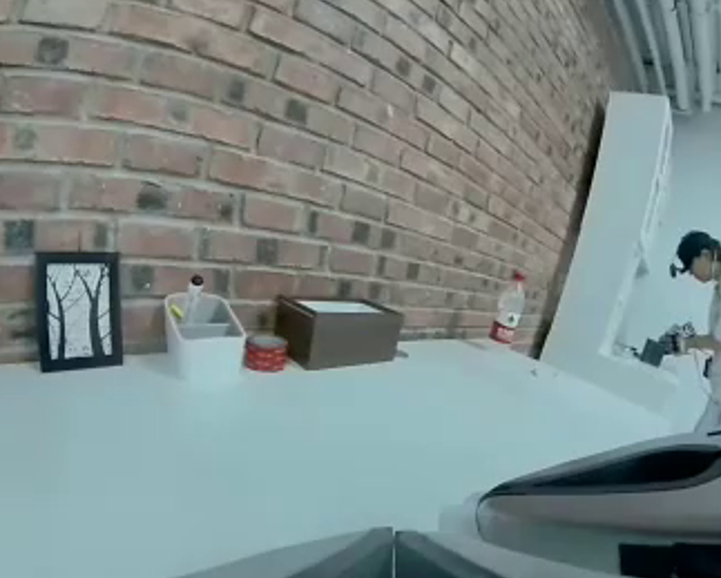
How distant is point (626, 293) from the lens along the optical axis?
4.002ft

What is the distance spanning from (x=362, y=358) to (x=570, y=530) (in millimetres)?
517

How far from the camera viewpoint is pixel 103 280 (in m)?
0.40

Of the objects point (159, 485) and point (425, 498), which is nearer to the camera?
point (159, 485)

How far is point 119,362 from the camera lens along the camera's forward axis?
0.41m

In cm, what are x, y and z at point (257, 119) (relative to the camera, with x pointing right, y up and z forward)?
(-15.6, 26.2, 50.5)

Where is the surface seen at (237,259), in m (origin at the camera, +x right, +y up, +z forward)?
(-0.194, 0.050, 0.535)

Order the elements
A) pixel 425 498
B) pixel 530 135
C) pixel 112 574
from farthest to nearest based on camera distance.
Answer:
pixel 530 135
pixel 425 498
pixel 112 574

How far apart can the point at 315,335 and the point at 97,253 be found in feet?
1.06

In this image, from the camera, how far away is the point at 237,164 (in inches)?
19.76

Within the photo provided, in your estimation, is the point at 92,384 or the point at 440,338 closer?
the point at 92,384

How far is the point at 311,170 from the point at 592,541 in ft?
1.98

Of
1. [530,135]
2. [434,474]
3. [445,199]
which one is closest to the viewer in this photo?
[434,474]

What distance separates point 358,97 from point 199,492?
64.3 cm

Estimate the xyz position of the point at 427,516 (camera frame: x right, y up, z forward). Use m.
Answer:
(0.057, -0.197, 0.245)

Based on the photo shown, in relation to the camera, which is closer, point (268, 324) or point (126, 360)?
point (126, 360)

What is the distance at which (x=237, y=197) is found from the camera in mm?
514

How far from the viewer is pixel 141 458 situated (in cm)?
25.0

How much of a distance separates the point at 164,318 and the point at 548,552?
0.54 meters

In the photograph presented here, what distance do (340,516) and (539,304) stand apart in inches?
53.04

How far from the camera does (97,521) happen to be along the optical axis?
0.568ft

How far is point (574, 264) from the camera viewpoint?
1.28 metres

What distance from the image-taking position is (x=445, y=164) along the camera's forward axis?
0.78 meters
